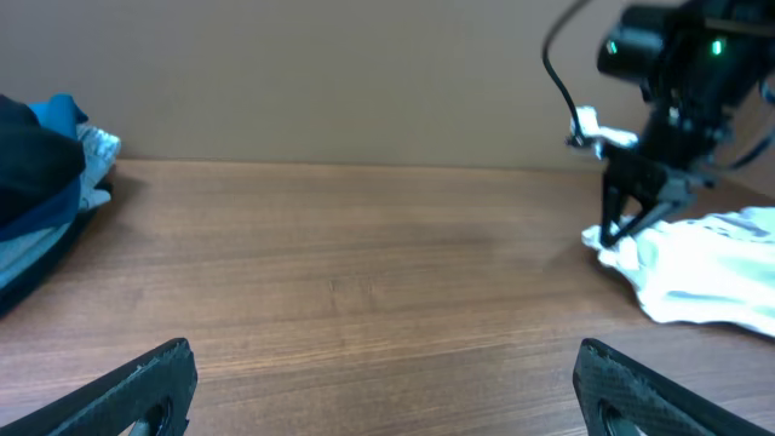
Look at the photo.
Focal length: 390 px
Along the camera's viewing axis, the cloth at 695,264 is 399mm out.
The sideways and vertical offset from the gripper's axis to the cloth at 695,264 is 314mm right and 145mm down.
